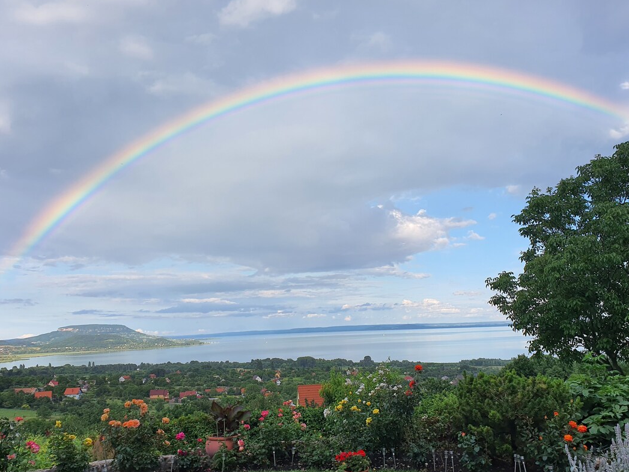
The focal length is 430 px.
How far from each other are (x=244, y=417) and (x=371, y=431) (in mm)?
1932

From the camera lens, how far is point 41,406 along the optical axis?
1119cm

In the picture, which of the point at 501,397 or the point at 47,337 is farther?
the point at 47,337

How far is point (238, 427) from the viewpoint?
20.8 feet

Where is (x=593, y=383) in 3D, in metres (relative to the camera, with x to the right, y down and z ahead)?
(3.42, 1.81, 5.22)

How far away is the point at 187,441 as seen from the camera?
20.5ft

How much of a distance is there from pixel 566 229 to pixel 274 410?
7539 mm

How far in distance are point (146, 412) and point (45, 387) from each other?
38.2ft

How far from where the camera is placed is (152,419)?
5832 mm

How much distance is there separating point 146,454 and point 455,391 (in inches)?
169

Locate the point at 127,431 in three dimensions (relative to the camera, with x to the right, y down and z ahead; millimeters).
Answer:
(-2411, 2518, 5553)

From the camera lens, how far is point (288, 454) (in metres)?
6.16

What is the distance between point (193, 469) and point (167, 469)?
337mm

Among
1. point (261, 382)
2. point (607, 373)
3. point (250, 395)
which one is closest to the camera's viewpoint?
point (607, 373)

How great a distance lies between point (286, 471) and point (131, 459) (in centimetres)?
196

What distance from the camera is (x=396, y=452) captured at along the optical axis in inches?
227

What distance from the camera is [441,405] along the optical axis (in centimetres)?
626

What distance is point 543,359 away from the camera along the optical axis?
11.7 meters

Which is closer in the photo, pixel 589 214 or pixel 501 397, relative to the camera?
pixel 501 397

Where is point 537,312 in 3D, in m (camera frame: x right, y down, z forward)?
(4.70, 1.62, 9.03)

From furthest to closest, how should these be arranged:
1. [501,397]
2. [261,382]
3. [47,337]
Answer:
[47,337], [261,382], [501,397]

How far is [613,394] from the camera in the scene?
482cm

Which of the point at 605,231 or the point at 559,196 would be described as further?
the point at 559,196
